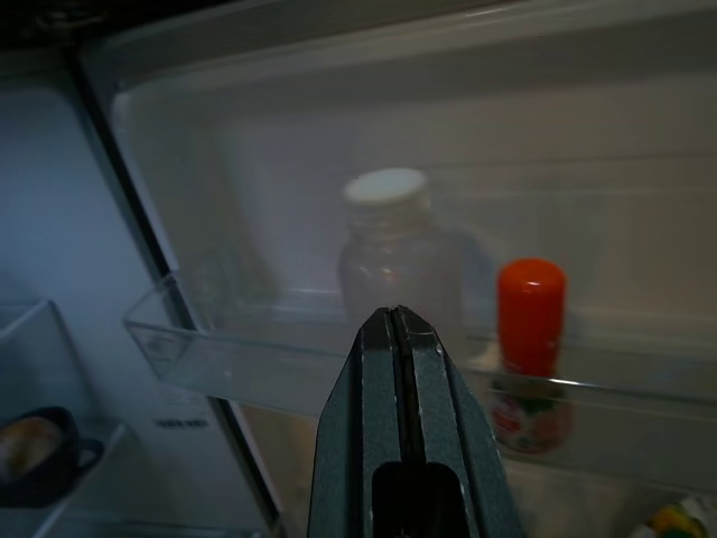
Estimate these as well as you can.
Looking through the camera, the spot at pixel (x=409, y=415) is about 2.8 inches away.
Looking through the camera, the spot at pixel (x=543, y=350) is about 8.0 inches away.
Looking through the camera, the spot at pixel (x=285, y=57) is about 10.5 inches away.
Looking through the camera, the spot at pixel (x=443, y=417) is about 2.8 inches away.
Looking through the camera, the spot at pixel (x=27, y=95) is about 12.9 inches away.
Looking through the camera, the spot at pixel (x=558, y=324) is about 7.9 inches away.
The spot at pixel (x=473, y=507) sits 2.4 inches from the camera.
The Euclidean distance from the spot at pixel (x=409, y=415) to the spot at pixel (x=543, y=350) measures 6.0 inches.
